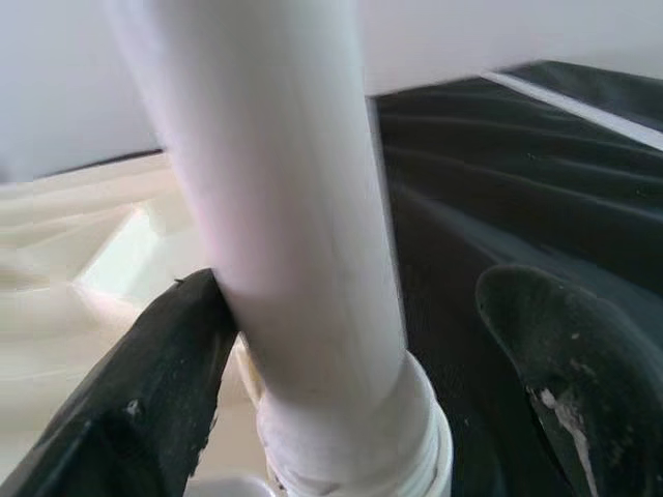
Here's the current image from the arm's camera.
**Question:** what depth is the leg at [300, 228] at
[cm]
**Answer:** 6.9cm.

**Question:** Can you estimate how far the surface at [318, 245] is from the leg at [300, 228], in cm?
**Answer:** 0.4cm.

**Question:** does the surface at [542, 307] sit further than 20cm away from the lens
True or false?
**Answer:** False.

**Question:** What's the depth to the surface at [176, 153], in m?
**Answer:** 0.066m.

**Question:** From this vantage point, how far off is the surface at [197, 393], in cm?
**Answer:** 7.0cm.

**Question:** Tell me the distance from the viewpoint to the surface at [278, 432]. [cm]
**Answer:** 9.4cm.

